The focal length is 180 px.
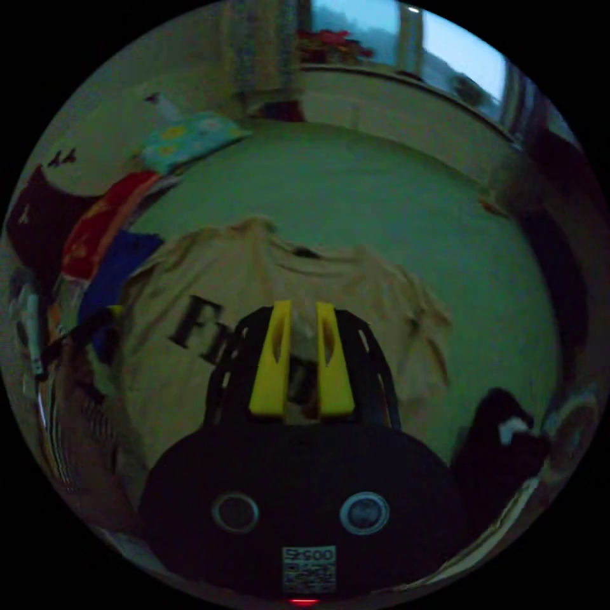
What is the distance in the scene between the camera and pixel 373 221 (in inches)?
19.07

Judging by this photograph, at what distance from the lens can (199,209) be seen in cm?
52.8

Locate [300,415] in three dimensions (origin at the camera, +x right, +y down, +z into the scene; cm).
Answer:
(-0.3, 19.1, 29.1)

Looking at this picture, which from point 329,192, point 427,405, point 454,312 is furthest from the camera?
point 329,192

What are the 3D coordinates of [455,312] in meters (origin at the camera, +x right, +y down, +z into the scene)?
(0.395, 0.008, 0.361)

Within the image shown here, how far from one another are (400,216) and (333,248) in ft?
1.018

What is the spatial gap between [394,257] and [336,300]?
21.6cm

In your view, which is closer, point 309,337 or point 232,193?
point 309,337

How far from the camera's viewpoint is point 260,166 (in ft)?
2.135

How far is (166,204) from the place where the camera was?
0.581 meters

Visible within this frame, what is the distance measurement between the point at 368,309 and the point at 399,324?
73 mm

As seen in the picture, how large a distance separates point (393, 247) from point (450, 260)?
210mm

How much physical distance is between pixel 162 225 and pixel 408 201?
95.5 centimetres

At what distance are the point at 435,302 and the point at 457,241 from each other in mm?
354

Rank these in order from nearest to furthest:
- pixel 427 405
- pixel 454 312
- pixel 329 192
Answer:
pixel 427 405 < pixel 454 312 < pixel 329 192

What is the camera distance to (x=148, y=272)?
40.9cm

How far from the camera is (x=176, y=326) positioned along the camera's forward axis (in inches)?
14.06

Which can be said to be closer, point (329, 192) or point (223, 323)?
point (223, 323)

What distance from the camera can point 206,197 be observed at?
55.9 cm

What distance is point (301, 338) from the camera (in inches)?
13.57

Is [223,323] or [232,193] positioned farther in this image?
[232,193]

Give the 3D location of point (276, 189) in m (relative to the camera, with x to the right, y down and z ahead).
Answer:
(-0.094, -0.422, 0.548)

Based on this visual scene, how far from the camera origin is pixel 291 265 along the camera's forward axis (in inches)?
15.70
